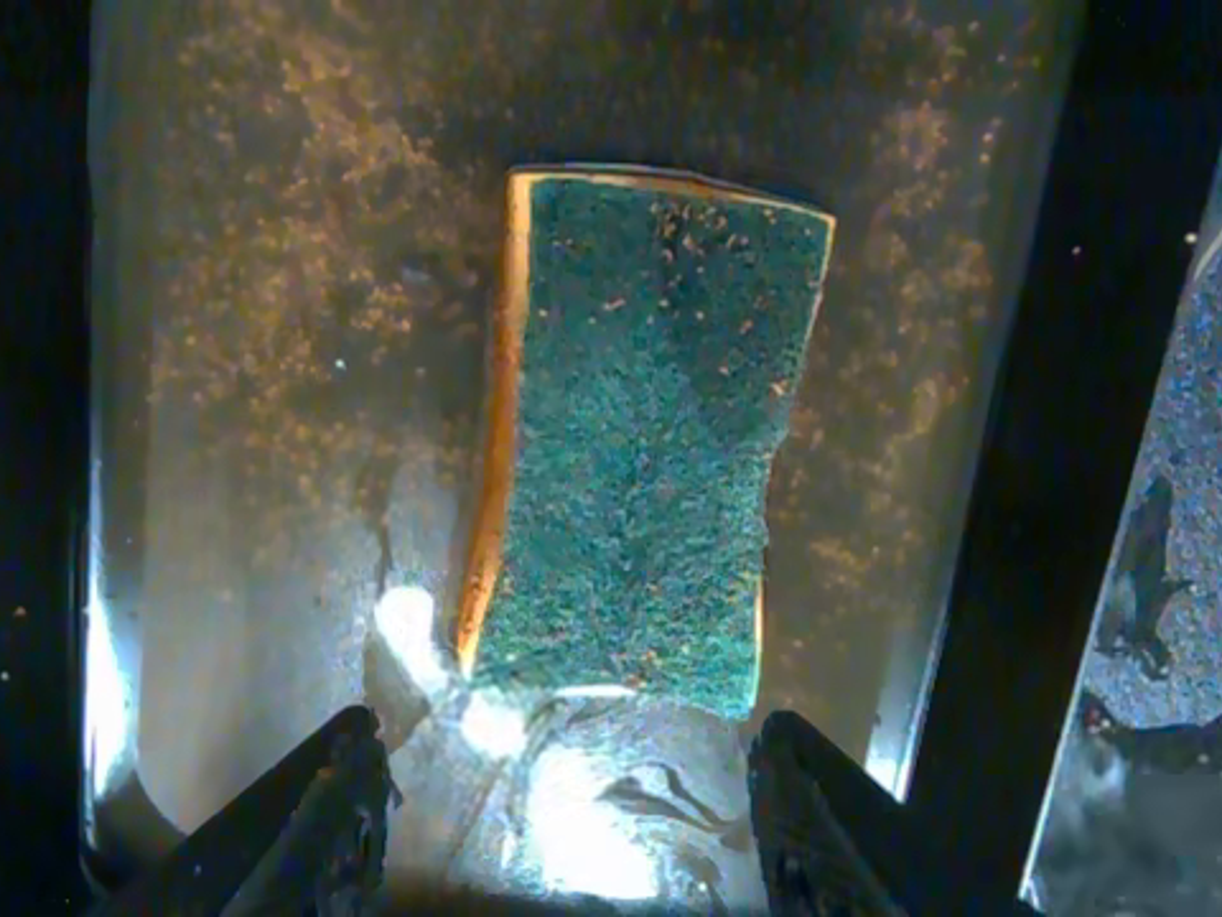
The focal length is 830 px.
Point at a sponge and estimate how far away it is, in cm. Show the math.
Pixel: (663, 263)
Endpoints: (487, 416), (772, 454)
Size in the image = sqrt((772 - 487)^2 + (454 - 416)^2) = 288 px
True size: about 4.7 cm
Distance = focal length * true size / size in the image = 830 * 4.7 / 288 = 13.5 cm
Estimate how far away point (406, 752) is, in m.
0.176
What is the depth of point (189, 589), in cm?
16.8
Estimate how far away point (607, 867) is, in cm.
18.2
